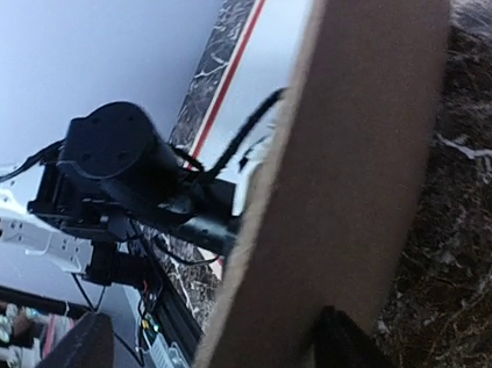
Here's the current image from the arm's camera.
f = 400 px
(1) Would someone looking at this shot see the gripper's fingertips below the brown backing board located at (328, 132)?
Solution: yes
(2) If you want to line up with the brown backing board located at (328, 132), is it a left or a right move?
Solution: right
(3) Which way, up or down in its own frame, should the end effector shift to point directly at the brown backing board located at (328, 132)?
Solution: up
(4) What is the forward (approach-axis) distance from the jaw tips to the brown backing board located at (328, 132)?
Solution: 1.4 cm
